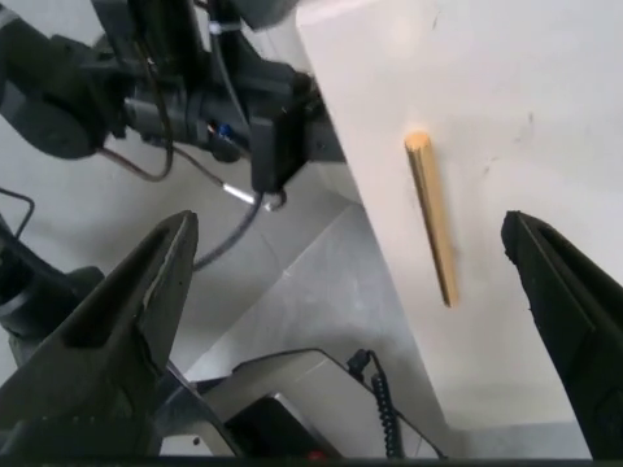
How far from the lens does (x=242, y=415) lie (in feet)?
2.90

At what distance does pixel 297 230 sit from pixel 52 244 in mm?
525

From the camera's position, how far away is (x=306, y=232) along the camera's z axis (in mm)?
1080

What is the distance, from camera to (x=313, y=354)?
2.992 ft

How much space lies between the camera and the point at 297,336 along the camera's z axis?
959mm

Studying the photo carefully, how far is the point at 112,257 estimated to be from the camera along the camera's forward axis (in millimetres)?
798

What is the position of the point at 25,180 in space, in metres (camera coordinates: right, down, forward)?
(-0.435, -0.080, 0.653)

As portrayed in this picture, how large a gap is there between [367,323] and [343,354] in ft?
0.28

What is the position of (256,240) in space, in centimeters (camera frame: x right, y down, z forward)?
(-12.7, 1.6, 99.1)

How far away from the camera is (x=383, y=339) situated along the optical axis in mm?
881

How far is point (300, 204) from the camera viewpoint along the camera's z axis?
1024 millimetres

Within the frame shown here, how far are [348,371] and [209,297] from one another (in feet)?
1.16

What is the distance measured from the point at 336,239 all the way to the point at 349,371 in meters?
0.34

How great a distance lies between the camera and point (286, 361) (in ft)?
3.04

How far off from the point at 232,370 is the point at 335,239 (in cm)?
39.7

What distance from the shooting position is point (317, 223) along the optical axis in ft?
3.56

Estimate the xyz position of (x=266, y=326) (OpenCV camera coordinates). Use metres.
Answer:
(-0.105, 0.218, 1.007)

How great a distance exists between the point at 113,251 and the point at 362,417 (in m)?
0.56
